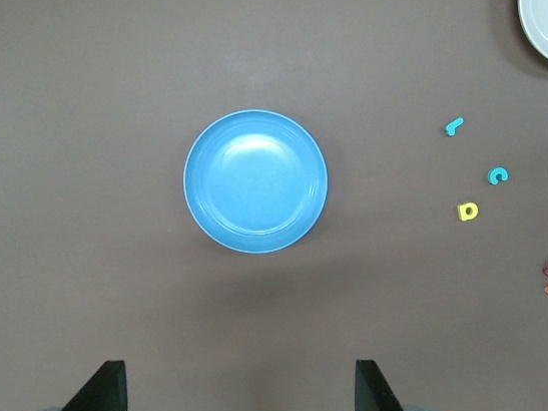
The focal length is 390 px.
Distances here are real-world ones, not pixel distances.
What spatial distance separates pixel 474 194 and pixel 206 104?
40.0cm

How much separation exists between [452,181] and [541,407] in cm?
39.9

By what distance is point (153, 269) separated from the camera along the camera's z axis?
1.874 feet

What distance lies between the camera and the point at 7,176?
55.1 centimetres

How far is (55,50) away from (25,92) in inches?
2.86

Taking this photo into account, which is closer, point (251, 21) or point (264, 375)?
point (251, 21)

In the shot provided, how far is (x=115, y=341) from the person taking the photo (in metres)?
0.587

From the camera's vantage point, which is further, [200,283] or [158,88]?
[200,283]

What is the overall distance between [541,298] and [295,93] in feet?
1.569

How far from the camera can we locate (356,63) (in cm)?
53.2

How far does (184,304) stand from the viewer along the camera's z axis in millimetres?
579

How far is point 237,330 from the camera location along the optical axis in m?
0.586

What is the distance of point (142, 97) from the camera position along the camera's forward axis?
1.759 feet

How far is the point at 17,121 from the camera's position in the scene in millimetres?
540

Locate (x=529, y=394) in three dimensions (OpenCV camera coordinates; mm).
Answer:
(405, 300, 606)

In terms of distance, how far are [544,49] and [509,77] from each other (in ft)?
0.158

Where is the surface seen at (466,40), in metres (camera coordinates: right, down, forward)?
(0.257, -0.220, 0.529)

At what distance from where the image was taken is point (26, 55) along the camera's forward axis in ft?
1.728

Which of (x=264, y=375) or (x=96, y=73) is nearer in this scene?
(x=96, y=73)

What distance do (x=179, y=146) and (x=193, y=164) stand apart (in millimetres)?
38

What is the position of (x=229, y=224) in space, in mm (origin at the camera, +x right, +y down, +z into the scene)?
(-63, 27, 555)
